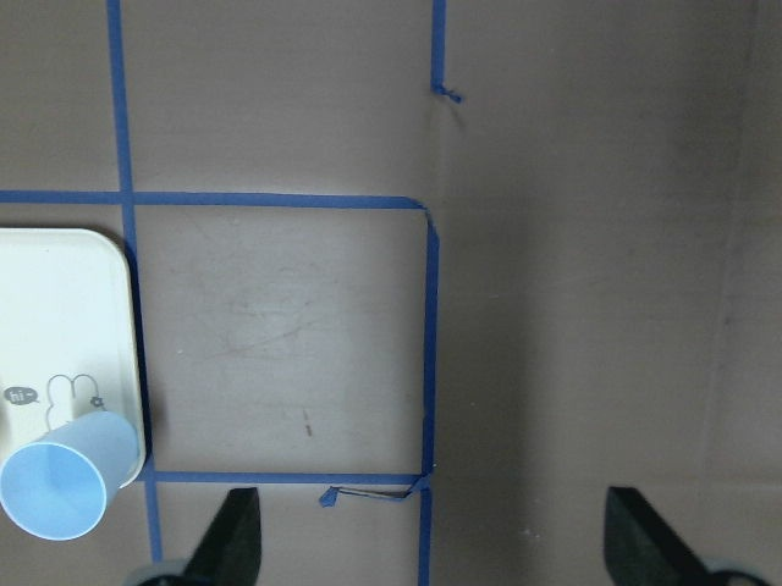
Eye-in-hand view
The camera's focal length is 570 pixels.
the cup seen at (61, 481) lateral offset relative to the gripper (meters; use signs: + is left): +0.280
forward distance from the fingertips along the tool axis to the cup seen at (61, 481) (meters): 0.276
